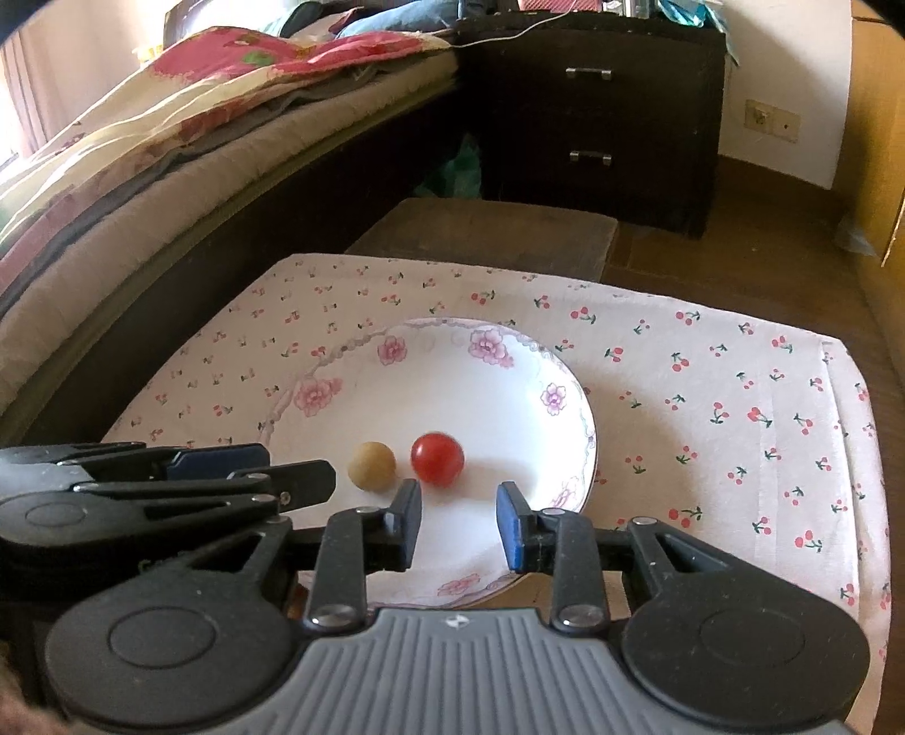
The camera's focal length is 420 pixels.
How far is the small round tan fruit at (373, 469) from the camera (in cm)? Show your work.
True size ≈ 2.8 cm
Edge pixels: (365, 491), (384, 444)
Size in pixels = √((384 − 365)² + (491 − 444)²) = 51 px
Distance = focal length × true size ÷ size in pixels = 420 × 2.8 ÷ 51 = 23.1 cm
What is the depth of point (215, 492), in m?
0.112
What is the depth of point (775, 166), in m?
0.835
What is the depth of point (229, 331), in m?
0.358
